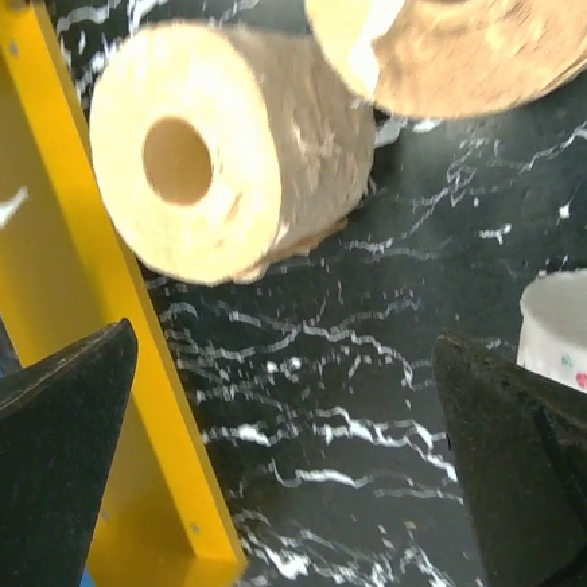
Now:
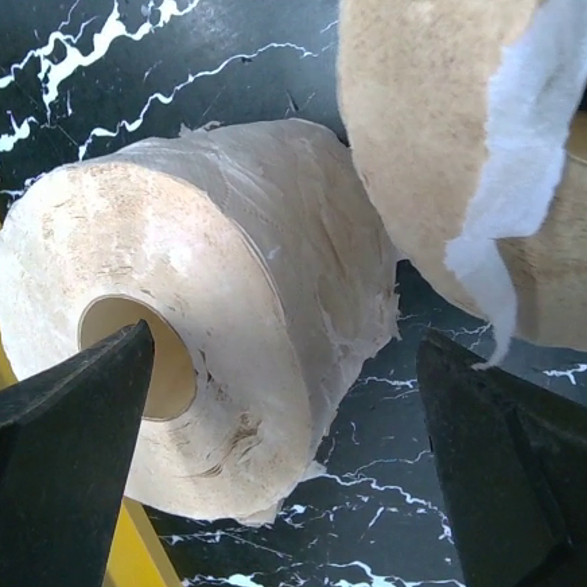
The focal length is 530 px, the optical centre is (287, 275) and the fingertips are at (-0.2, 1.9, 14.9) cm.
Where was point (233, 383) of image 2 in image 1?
[235, 169]
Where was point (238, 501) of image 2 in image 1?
[234, 261]
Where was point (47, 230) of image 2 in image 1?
[130, 74]
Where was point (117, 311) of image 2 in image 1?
[169, 128]
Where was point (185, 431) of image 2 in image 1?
[203, 211]
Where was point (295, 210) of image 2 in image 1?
[285, 67]
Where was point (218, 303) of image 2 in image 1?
[229, 114]
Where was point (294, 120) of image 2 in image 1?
[302, 35]
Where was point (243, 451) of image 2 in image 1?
[238, 222]
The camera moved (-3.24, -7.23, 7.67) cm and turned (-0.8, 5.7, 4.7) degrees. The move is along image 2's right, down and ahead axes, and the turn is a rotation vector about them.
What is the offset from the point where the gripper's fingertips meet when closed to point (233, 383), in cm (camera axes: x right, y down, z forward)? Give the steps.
Same point in image 1: (235, 169)
Lens distortion: small
Corrected for the turn = (235, 169) rotated by (0.8, -5.7, -4.7) degrees = (172, 166)
Parallax in y = 166 − 383 = -217 px
Pixels from centre = 166 − 275 = -109 px
Depth = (focal length × move down − pixels from centre × move ahead) ÷ parallax = (530 × (-7.23) − (-109) × 7.67) ÷ (-217) = (-3831.9 − (-836.03)) ÷ (-217) = -2995.87 ÷ (-217) = 13.8 cm
Right of the camera = (x − centre x) × depth ÷ focal length = (233 − 287) × 13.8 ÷ 530 = -1.4 cm
Down from the camera = (y − centre y) × depth ÷ focal length = (383 − 275) × 13.8 ÷ 530 = 2.8 cm
Offset = (right, down, depth) − fingertips = (-1.4, 2.8, 13.8) − (-0.2, 1.9, 14.9) = (-1.2, 0.9, -1.1) cm
Would the fingertips close on that exact spot? yes
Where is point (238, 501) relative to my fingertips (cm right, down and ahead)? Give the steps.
Same point in image 1: (234, 261)
Lens distortion: small
Corrected for the turn = (234, 261) rotated by (0.8, -5.7, -4.7) degrees = (179, 260)
Parallax in y = 260 − 501 = -241 px
Pixels from centre = 260 − 275 = -15 px
Depth = (focal length × move down − pixels from centre × move ahead) ÷ parallax = (530 × (-7.23) − (-15) × 7.67) ÷ (-241) = (-3831.9 − (-115.05)) ÷ (-241) = -3716.85 ÷ (-241) = 15.4 cm
Right of the camera = (x − centre x) × depth ÷ focal length = (238 − 287) × 15.4 ÷ 530 = -1.4 cm
Down from the camera = (y − centre y) × depth ÷ focal length = (501 − 275) × 15.4 ÷ 530 = 6.6 cm
Offset = (right, down, depth) − fingertips = (-1.4, 6.6, 15.4) − (-0.2, 1.9, 14.9) = (-1.2, 4.7, 0.5) cm
Would the fingertips close on that exact spot? no
